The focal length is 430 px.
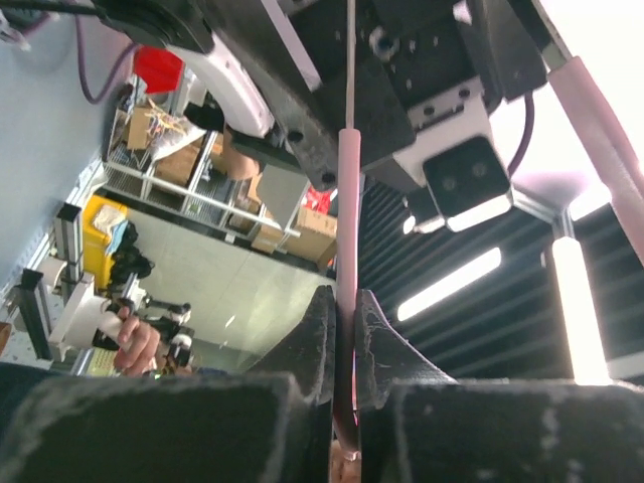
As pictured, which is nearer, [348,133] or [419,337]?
[348,133]

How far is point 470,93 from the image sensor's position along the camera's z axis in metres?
0.224

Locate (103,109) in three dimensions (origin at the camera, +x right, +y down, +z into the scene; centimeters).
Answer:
(-35.2, -21.4, 72.4)

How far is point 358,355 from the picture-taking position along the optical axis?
0.278 feet

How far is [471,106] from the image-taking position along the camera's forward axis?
230 millimetres

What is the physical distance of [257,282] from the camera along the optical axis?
4760mm

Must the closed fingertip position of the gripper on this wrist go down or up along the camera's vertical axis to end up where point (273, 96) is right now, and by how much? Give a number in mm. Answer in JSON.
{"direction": "up", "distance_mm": 79}

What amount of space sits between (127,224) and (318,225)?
1.864 meters

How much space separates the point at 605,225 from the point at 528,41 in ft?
7.713

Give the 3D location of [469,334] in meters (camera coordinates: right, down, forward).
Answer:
(1.055, 0.665, 3.011)

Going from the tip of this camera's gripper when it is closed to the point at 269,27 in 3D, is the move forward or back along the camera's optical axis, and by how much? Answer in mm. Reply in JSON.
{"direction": "forward", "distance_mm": 36}

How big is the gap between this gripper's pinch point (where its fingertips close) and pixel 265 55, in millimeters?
100

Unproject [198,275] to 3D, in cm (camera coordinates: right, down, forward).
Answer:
(-130.3, 36.0, 472.6)

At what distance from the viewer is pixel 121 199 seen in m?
4.297

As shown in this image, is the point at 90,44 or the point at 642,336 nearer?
the point at 90,44

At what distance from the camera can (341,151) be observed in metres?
0.121

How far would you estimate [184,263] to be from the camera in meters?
4.646

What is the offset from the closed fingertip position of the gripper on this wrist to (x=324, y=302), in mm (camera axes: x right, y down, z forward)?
(-8, -1, -29)

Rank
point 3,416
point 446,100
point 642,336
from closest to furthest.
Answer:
point 446,100 < point 3,416 < point 642,336

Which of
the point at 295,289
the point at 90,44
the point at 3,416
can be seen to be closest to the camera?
the point at 90,44

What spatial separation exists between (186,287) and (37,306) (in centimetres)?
423.8

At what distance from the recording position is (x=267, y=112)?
1.691 feet

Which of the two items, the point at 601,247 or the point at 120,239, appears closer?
the point at 601,247

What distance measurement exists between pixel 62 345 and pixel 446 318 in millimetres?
2827

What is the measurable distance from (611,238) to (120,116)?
7.249 feet

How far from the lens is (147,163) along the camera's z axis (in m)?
4.075

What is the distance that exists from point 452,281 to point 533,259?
1.873 ft
